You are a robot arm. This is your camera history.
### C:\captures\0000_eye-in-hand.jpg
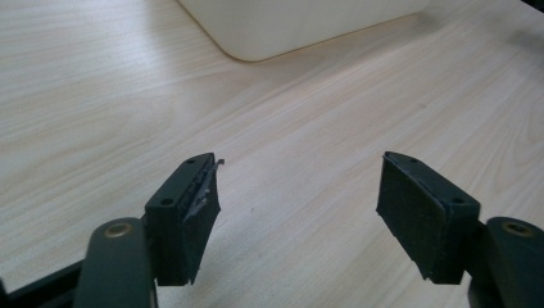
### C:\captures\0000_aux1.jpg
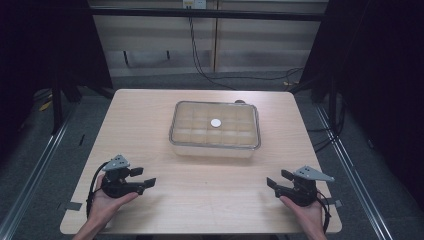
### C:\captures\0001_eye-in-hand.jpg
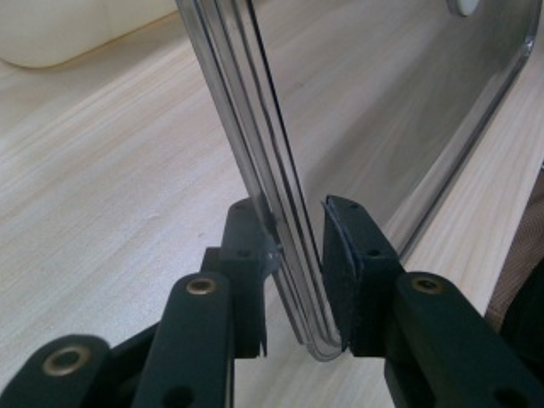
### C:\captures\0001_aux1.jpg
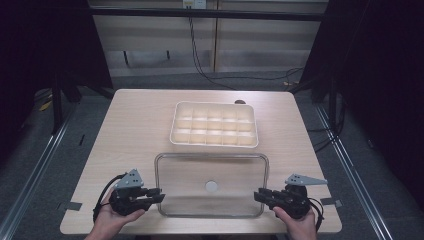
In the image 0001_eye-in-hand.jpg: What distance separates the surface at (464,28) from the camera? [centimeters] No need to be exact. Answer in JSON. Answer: {"result_cm": 31}
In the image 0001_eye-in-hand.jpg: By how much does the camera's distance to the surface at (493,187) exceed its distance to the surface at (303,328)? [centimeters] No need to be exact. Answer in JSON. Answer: {"result_cm": 11}
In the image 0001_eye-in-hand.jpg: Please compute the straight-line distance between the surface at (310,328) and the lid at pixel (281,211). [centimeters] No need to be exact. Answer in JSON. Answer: {"result_cm": 4}
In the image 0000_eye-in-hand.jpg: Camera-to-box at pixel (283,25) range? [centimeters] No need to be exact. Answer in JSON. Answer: {"result_cm": 20}
